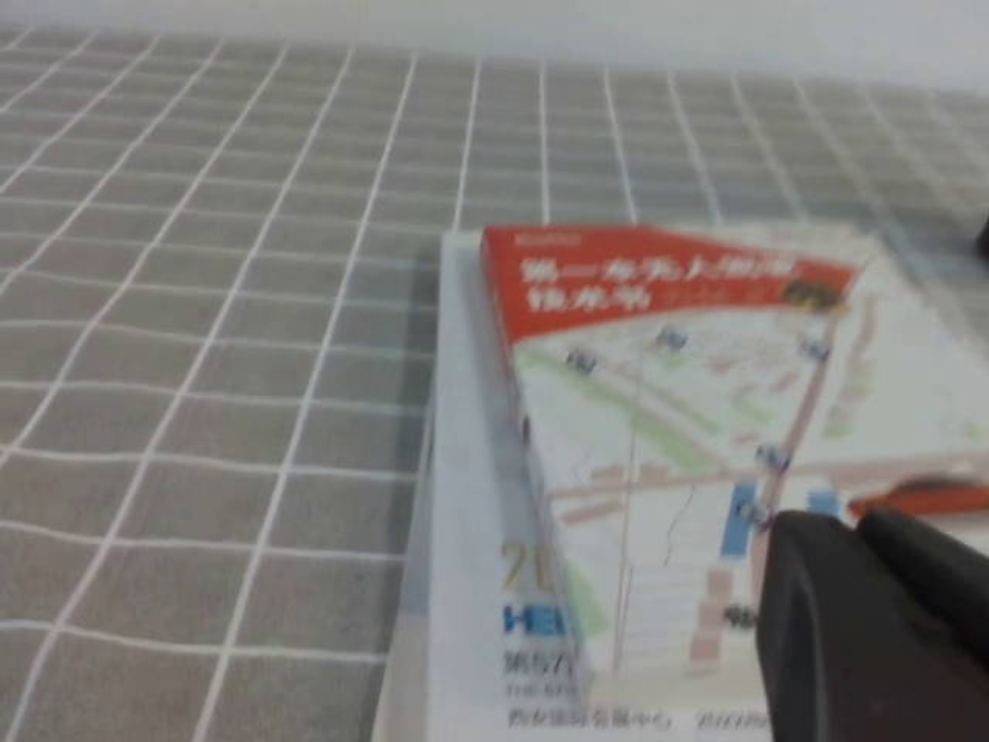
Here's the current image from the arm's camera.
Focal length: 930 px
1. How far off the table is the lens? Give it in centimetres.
The camera is at 23.5 cm.
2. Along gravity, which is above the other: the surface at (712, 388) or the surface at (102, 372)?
It's the surface at (712, 388).
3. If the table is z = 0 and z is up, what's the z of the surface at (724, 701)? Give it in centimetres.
It's 2.2 cm up.
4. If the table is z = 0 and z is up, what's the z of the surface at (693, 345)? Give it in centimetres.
It's 4.0 cm up.
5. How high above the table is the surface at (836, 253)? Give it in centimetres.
Its height is 4.0 cm.
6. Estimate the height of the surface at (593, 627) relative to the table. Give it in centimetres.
Its height is 3.6 cm.
